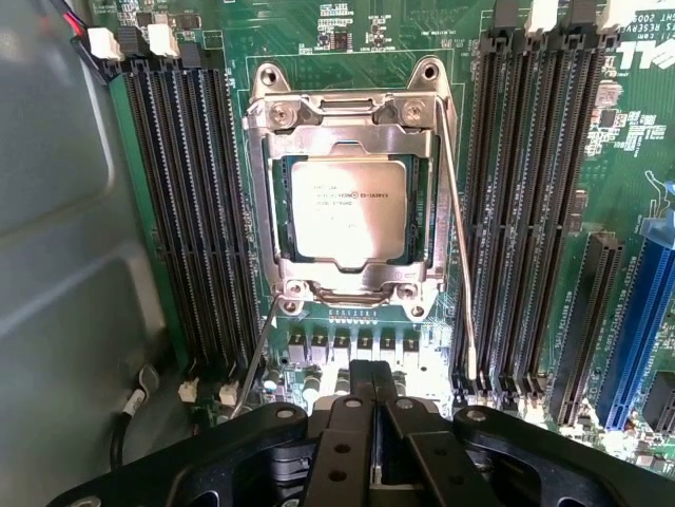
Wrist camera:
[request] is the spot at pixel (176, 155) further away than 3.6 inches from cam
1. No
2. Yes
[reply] 2
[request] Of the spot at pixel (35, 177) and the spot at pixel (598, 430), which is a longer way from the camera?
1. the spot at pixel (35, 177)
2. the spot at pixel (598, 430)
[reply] 2
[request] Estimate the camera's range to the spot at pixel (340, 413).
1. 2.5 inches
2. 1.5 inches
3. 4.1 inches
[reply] 3
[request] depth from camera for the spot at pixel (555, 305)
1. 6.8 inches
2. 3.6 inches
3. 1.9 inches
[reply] 1
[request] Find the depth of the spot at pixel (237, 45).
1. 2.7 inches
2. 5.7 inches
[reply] 2
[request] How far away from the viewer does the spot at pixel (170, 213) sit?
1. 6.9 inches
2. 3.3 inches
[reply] 1
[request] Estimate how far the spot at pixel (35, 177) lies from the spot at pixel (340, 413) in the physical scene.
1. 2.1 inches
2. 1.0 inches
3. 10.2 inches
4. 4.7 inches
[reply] 4
